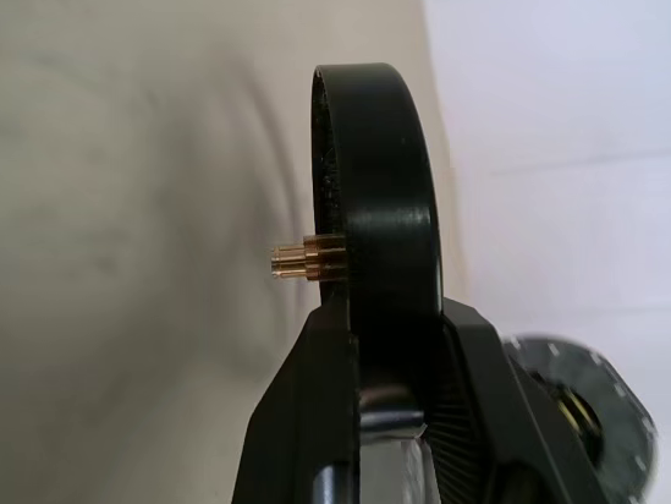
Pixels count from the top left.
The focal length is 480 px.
[INFO] range delta the spot at pixel (114, 261) minus the spot at pixel (478, 421) (centimetres): 4
[INFO] farther from camera (the spot at pixel (259, 319) vs the spot at pixel (208, 368)): spot at pixel (259, 319)
[INFO] Distance (the spot at pixel (411, 251), the spot at pixel (259, 319)) (centimetres): 8
[INFO] the spot at pixel (203, 321) distance to camera (centimetres): 12
